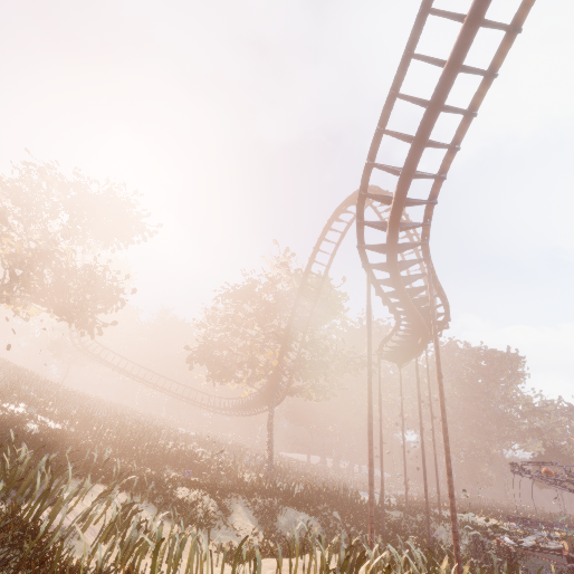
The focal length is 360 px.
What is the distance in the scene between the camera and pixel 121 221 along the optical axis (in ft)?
75.0

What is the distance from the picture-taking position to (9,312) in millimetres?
66441

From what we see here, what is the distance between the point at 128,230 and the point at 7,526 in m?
20.1

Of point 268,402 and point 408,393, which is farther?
point 408,393

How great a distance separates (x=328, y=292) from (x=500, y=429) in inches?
1918

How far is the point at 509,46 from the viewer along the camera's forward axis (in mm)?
8691

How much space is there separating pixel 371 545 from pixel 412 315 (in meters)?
7.75

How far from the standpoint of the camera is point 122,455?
63.1ft

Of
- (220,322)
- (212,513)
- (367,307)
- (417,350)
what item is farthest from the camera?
(220,322)

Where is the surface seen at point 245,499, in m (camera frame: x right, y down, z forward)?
(-2.01, 9.89, 16.87)

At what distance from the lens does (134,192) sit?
2459 cm

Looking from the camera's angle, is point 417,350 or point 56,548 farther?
point 417,350

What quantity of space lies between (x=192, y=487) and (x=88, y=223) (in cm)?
1733

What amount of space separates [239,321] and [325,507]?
15742 millimetres

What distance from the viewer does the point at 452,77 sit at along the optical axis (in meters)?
8.53

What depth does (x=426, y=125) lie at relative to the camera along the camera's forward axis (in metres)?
9.20

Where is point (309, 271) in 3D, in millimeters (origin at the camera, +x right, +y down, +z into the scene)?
(1624, -1151, 26865)

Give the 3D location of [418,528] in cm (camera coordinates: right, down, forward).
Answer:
(774, 1442, 2236)

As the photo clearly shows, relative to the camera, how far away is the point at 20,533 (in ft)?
19.2

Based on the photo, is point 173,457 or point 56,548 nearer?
point 56,548

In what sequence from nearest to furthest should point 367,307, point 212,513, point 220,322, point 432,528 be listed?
point 367,307, point 212,513, point 432,528, point 220,322

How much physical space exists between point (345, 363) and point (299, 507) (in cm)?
1588

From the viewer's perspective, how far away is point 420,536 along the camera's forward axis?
21.7 metres
